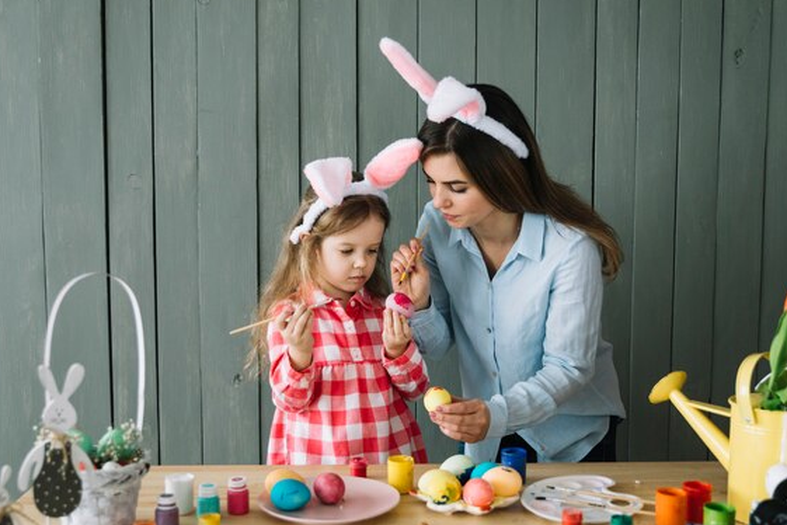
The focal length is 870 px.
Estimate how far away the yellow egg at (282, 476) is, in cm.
158.0
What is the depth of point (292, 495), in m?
1.496
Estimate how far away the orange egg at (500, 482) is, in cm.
153.6
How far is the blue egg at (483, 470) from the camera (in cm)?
159.1
